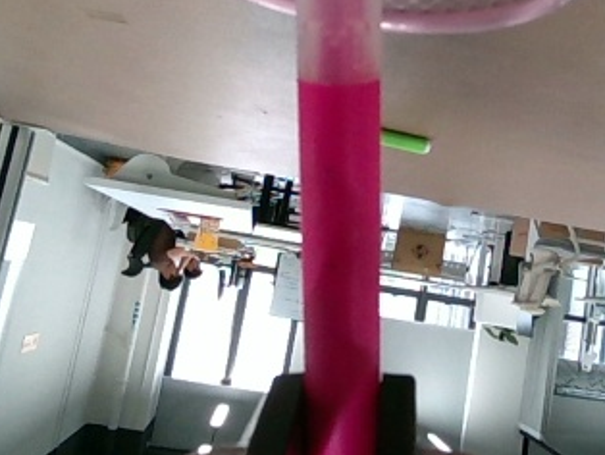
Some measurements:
3D distance between pixel (345, 78) and pixel (178, 135) ... 888 millimetres.
range offset pixel (236, 83) behind pixel (345, 78) ... 530 millimetres.
camera proximity pixel (340, 255) vs pixel (178, 135) ... Pixel (340, 255).
